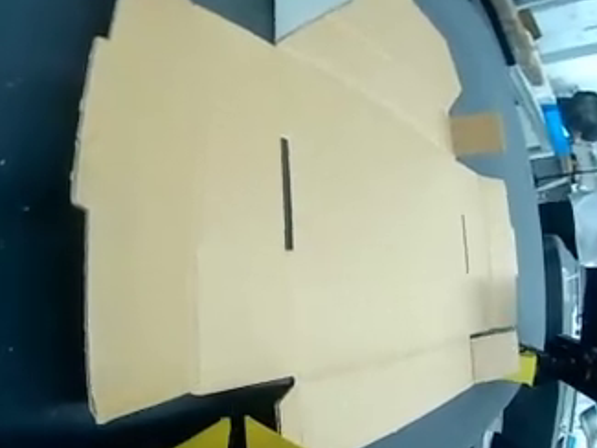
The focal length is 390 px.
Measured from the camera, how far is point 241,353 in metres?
0.120

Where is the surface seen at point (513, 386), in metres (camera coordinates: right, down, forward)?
(0.268, 0.179, 0.386)

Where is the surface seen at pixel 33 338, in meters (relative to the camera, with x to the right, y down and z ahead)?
(-0.063, 0.026, 0.075)

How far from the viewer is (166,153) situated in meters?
0.107

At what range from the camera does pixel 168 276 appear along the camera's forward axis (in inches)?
4.02

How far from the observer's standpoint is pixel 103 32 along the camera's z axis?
103mm

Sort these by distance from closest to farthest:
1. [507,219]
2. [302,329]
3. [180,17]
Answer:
[180,17] < [302,329] < [507,219]

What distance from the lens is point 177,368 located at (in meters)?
0.099

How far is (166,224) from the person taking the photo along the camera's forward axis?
10.4 cm

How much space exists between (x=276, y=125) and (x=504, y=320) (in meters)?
0.327

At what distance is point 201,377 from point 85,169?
69 mm

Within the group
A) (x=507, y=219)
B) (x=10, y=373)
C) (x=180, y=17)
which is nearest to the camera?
(x=10, y=373)

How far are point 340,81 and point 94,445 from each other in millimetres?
192

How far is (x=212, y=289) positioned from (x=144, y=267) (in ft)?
0.089

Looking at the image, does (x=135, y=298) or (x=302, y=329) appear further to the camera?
(x=302, y=329)

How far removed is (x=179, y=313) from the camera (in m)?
0.103

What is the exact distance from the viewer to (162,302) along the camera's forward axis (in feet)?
0.323

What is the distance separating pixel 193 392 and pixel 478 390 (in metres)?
0.275

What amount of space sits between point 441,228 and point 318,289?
13.9cm

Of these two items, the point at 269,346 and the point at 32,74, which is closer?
the point at 32,74

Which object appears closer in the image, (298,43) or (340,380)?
(340,380)

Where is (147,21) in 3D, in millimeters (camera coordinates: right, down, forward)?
(-43, -65, 102)

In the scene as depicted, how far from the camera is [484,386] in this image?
0.969 ft
